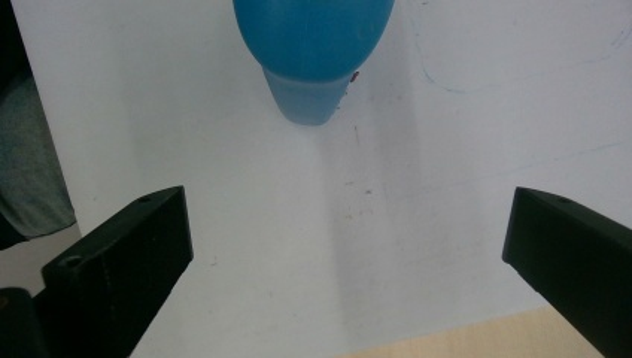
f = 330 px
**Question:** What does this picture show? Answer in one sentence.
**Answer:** A smooth blue object with a paler, narrower end is on a marked white surface, with two black gripper fingers reaching in from the sides.

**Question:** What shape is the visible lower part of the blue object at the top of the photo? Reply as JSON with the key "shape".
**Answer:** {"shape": "rounded, tapering to a narrower end"}

**Question:** Compute the depth of the point at <313, 45> in camera coordinates. Use centimeters. Just the number.
**Answer:** 9.8

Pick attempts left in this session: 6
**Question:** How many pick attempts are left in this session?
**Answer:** There are 6 pick attempts left.

**Question:** what is distance of point <52, 44> to the camera
Use centimeters. Just the number.
**Answer:** 24.8

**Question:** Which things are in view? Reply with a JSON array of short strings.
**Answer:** ["blue object", "white surface", "black gripper fingers", "grey fabric", "light wood-coloured surface"]

**Question:** Which is nearer to the camera, would you say: point <67, 196> or point <428, 66>?
**Answer:** point <428, 66>

